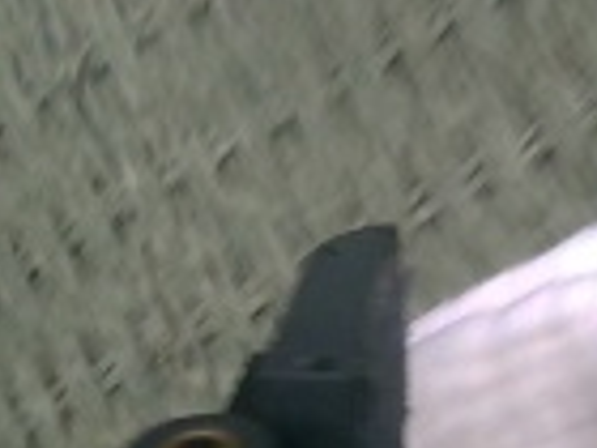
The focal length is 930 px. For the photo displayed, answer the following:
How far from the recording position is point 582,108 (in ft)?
0.470

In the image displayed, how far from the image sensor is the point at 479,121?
14.9 centimetres

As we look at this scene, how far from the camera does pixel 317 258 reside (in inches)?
4.12

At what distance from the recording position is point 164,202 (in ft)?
0.536

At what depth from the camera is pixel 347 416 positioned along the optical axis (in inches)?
3.14

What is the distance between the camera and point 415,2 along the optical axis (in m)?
0.155

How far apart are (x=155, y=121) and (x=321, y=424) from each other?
0.097 m

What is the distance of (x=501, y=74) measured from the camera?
14.8 centimetres

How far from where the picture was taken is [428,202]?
5.85 inches

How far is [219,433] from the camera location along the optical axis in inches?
3.12

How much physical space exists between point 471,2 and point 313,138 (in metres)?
0.034

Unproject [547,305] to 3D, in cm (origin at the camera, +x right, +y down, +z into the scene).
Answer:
(3.7, 1.2, 13.5)

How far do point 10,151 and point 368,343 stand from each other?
0.347 feet

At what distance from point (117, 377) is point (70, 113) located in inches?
1.81

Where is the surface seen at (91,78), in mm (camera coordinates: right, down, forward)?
(-34, -24, 172)

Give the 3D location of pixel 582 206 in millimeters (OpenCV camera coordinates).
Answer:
(44, -3, 141)

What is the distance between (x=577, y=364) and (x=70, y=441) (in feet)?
0.282

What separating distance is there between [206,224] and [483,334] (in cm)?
5.1
